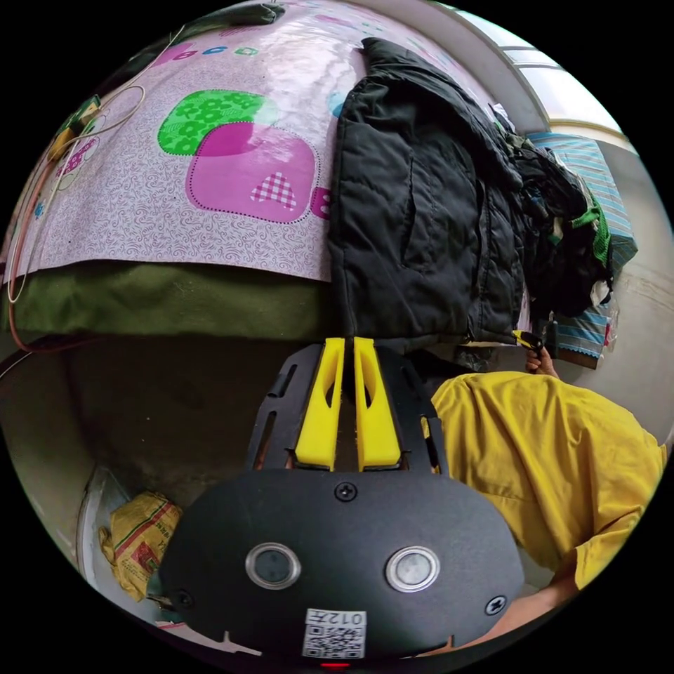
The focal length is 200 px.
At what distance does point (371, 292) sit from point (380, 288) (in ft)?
0.044

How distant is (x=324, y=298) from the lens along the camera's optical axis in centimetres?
24.6

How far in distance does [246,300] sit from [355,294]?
0.127 m

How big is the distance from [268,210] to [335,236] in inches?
3.27

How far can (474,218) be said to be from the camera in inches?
12.44

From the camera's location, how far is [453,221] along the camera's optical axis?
0.274 m

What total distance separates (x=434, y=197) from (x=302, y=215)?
23.0 centimetres

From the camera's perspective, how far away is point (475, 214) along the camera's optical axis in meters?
0.315

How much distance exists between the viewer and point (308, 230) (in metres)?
0.214

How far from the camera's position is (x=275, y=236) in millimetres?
196

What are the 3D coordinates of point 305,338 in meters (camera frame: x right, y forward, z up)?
(-0.044, 0.247, 0.006)

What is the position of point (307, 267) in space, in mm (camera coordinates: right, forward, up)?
(-39, 222, 89)

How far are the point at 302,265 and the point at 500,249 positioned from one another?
1.698ft

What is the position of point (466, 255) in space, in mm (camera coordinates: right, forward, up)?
(264, 338, 183)

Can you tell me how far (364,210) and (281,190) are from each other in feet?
0.338

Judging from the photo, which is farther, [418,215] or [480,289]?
[480,289]

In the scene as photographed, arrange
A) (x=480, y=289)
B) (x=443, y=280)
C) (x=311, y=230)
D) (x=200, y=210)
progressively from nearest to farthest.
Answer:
(x=200, y=210)
(x=311, y=230)
(x=443, y=280)
(x=480, y=289)

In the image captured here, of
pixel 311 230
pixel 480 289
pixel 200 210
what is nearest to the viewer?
pixel 200 210

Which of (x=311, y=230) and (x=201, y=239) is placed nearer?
(x=201, y=239)

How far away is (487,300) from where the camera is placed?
0.419 meters

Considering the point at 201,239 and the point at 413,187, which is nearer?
the point at 201,239

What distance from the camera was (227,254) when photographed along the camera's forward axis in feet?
0.568

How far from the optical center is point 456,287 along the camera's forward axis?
0.316 m
